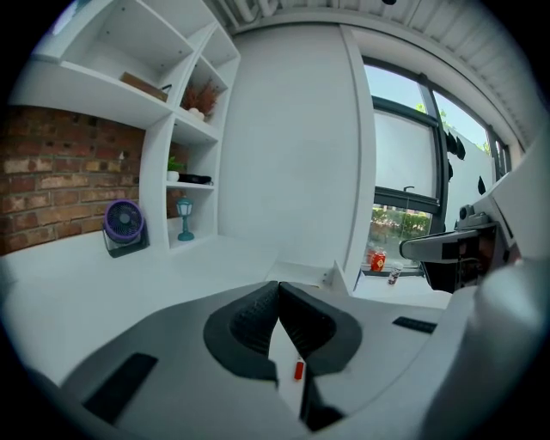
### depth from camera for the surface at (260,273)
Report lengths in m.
0.37 metres from the camera.

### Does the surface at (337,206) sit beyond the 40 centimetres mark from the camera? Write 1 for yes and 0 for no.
1

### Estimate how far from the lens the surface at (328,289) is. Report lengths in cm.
I'd say 48 centimetres.

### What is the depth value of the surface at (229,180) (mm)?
Estimated at 737 millimetres.

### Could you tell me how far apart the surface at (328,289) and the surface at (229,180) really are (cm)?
Around 76 centimetres.

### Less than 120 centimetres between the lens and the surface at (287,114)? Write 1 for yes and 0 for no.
1

